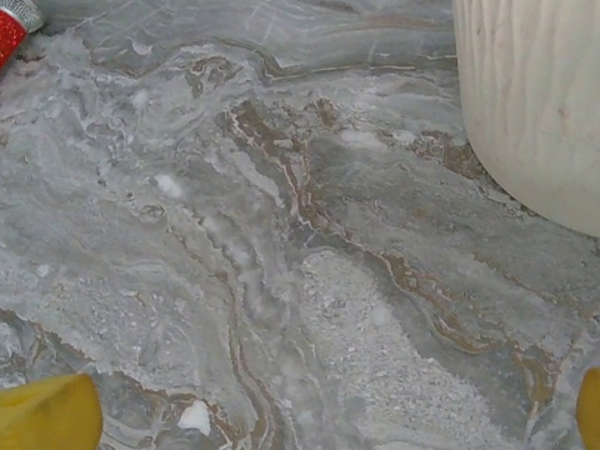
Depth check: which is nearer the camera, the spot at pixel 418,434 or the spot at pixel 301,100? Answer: The spot at pixel 418,434
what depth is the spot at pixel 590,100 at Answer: Approx. 19.0 centimeters
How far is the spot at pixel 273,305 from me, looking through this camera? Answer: Approx. 32.1 centimeters
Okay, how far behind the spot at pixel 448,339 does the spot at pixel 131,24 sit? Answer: Approx. 23.2 centimeters
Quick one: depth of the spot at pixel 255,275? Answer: Approx. 33.4 centimeters
